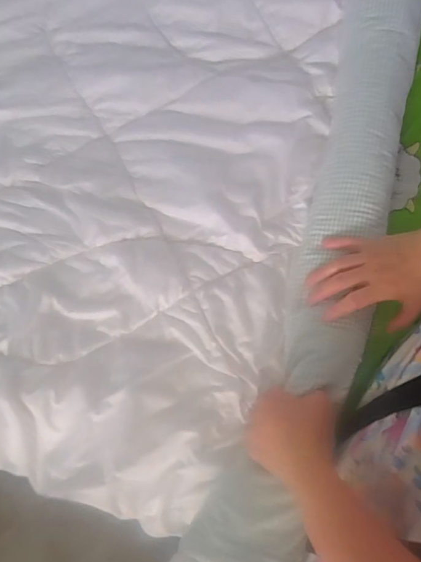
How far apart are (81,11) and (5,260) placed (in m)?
0.427

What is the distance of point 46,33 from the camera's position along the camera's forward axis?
0.758 meters

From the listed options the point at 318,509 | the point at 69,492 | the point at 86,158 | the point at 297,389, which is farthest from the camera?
the point at 86,158

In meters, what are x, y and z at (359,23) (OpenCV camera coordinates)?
(0.211, -0.354, 0.581)

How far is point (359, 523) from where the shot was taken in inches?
13.97

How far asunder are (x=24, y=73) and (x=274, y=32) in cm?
40.5

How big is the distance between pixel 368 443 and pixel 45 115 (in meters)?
0.666

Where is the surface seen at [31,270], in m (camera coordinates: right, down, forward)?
(-0.244, -0.012, 0.651)

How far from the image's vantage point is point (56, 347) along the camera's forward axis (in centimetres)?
60.6

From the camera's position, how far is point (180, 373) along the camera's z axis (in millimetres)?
560

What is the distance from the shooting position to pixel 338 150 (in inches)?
21.75

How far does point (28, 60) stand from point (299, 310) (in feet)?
1.963

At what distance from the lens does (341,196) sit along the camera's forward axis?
0.539 meters

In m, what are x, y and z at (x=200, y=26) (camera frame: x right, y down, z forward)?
(-0.006, -0.415, 0.728)

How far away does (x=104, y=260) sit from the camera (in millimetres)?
633

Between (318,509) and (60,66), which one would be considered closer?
(318,509)

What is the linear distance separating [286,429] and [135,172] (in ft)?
1.414

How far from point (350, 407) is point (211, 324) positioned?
0.209 metres

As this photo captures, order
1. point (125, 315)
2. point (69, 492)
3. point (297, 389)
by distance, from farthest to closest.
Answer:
point (125, 315)
point (69, 492)
point (297, 389)

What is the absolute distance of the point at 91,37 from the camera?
743mm

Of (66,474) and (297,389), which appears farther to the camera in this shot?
(66,474)

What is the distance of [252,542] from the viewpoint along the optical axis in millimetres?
436

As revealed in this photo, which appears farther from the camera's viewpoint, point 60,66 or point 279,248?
point 60,66
